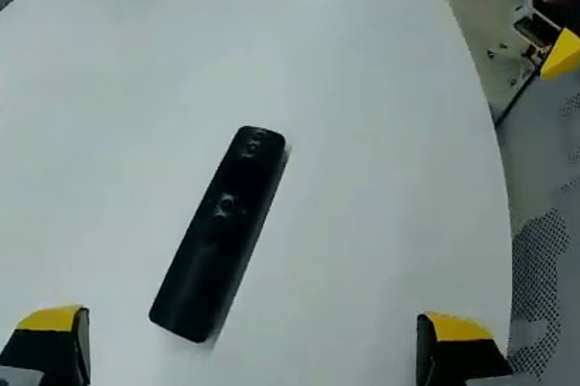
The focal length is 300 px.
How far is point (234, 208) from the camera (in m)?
0.184
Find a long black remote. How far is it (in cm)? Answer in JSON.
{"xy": [201, 282], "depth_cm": 16.0}
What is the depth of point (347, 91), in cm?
25.7
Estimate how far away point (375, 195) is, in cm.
19.9
